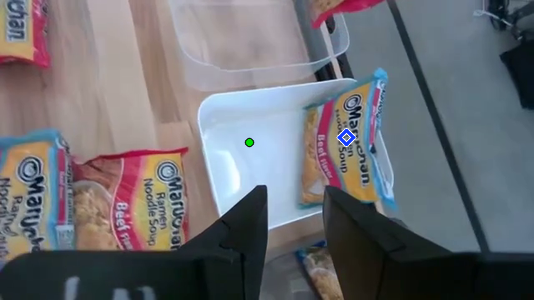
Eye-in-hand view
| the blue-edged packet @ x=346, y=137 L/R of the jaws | Right. |
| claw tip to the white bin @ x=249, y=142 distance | 9.1 inches. |
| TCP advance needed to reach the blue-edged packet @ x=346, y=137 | 7.1 inches. |
